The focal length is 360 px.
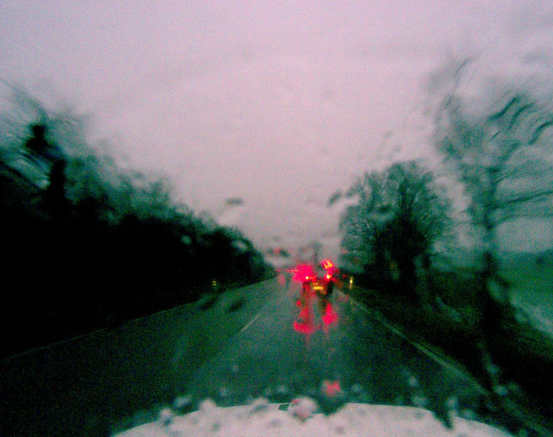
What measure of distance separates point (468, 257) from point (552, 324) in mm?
17745

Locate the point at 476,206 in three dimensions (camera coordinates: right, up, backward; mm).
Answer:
(6433, 373, -11217)

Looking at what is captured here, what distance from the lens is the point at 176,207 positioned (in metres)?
26.5

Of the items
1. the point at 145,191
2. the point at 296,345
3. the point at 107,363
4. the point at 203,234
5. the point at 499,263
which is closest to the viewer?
the point at 107,363

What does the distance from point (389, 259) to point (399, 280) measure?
3182 mm

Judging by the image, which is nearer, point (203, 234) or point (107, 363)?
point (107, 363)

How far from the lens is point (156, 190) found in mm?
25530

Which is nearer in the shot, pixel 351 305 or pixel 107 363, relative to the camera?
pixel 107 363

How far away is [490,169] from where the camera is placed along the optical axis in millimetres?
10433

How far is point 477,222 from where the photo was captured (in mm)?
11159

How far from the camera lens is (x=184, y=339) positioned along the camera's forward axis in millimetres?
8081

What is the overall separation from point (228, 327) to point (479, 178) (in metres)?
8.87

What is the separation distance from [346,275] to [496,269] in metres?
13.8

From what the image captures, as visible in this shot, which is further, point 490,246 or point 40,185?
point 40,185

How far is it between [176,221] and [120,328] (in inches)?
858

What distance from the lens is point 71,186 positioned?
1761cm

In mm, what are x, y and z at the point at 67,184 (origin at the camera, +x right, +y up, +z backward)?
(-9485, 1400, -17582)

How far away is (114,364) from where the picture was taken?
19.6 feet

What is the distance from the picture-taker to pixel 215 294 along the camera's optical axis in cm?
2197

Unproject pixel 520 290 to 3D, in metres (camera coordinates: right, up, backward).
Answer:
(7.36, -2.12, -10.13)

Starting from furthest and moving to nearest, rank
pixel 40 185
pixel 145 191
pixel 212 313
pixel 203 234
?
1. pixel 203 234
2. pixel 145 191
3. pixel 40 185
4. pixel 212 313

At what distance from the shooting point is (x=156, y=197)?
25.5 metres

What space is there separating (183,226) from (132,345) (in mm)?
24308
